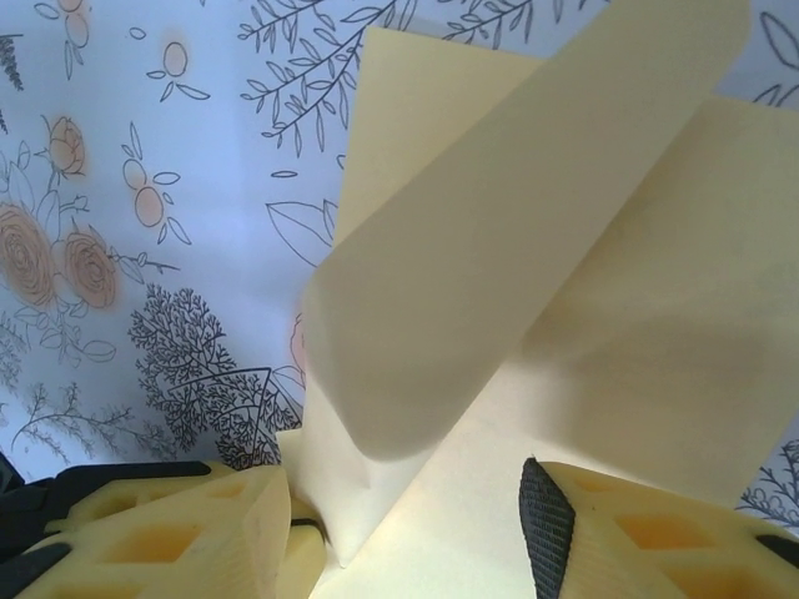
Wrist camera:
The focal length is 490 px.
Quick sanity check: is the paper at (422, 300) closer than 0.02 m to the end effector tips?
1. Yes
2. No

2

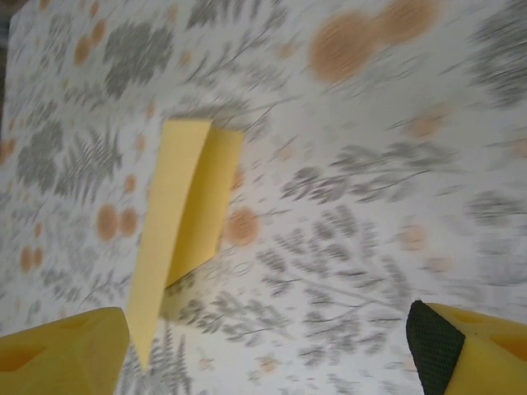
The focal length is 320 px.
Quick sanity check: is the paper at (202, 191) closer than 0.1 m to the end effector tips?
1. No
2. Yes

1

